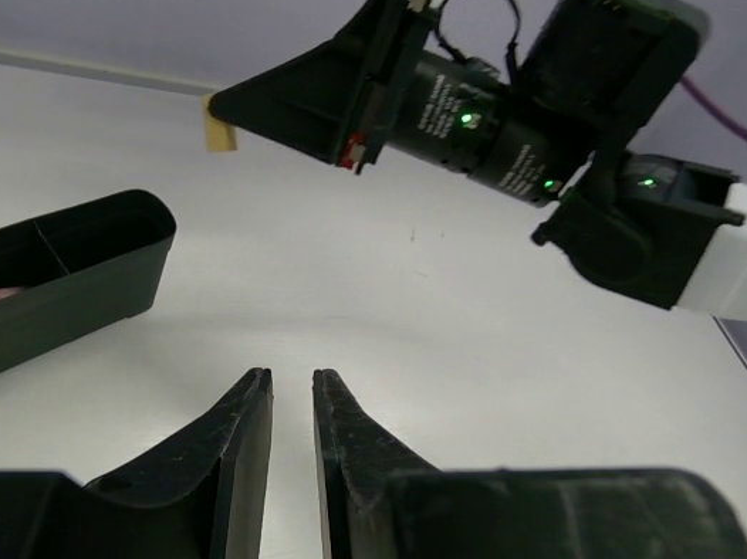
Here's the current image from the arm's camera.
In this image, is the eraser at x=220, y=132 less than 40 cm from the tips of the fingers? Yes
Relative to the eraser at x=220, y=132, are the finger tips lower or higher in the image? Lower
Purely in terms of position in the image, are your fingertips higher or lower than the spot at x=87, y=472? Higher
